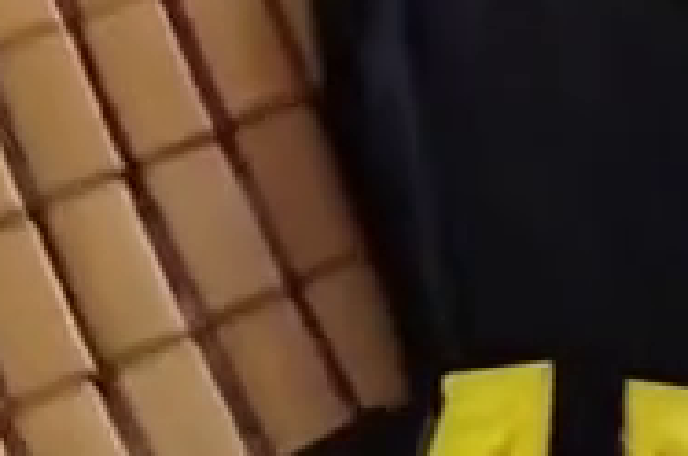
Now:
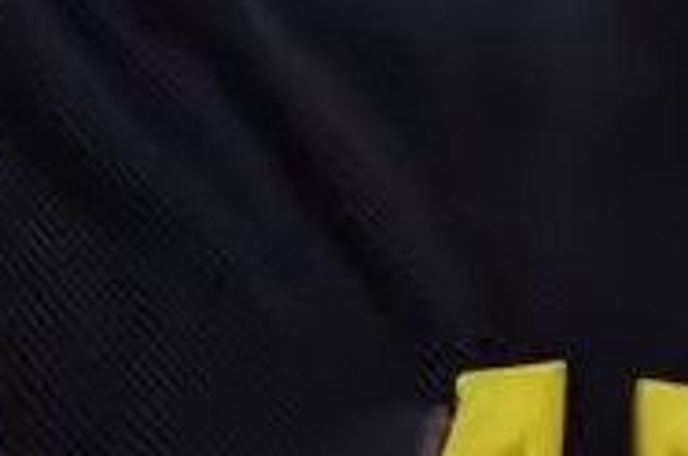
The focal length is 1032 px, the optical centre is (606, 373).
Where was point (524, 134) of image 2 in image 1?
out of view
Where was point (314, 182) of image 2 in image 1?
out of view
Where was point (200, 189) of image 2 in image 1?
out of view
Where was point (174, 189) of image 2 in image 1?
out of view
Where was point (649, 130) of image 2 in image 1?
out of view
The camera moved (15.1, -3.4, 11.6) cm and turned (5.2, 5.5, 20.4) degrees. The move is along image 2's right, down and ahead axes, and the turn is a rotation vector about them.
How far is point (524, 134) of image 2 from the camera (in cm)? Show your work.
Same point in image 1: out of view, so can't triangulate
Estimated depth ≈ 20.2 cm
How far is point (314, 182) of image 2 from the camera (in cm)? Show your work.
Same point in image 1: out of view, so can't triangulate
Estimated depth ≈ 18.4 cm
